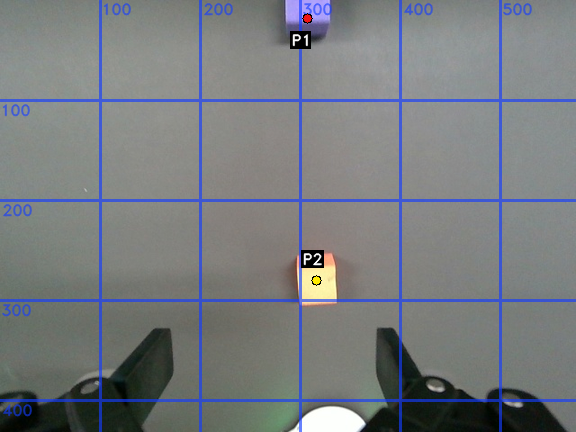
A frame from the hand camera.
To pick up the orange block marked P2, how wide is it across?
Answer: 0.063m
